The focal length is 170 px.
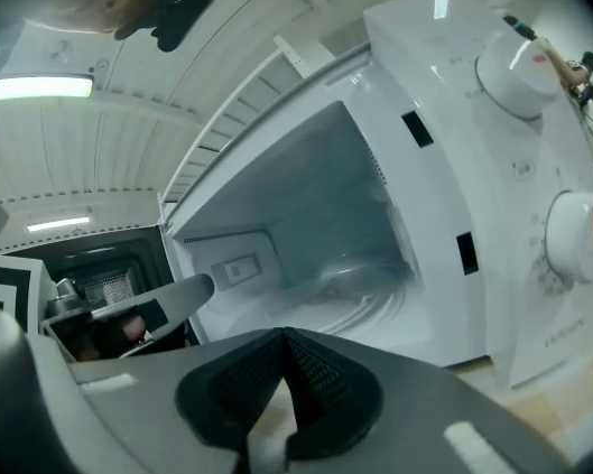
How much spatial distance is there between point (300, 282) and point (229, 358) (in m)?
0.374

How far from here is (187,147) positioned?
2193mm

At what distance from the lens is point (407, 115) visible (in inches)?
3.16

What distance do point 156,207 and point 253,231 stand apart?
4218 mm

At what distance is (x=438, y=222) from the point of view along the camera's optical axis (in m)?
0.082

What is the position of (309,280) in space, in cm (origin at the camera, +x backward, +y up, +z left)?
(-41.4, -10.9, -3.4)

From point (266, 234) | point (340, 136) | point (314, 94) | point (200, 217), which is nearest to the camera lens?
point (314, 94)

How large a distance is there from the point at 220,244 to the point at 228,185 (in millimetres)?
188

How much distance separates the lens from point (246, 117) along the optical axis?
110.7 centimetres

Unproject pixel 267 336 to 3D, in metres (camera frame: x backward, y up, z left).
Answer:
(-0.088, -0.058, 0.017)

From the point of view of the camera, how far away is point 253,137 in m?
0.131

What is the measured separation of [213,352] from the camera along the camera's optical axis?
6.3cm

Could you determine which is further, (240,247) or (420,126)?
(240,247)

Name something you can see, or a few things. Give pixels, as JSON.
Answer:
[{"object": "clear glass turntable plate", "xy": [364, 294]}]

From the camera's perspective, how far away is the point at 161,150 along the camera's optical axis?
6.558ft

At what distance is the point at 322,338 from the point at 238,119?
1.450 metres

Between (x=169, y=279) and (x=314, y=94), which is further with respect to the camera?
(x=169, y=279)

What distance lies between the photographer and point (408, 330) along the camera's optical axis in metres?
0.107
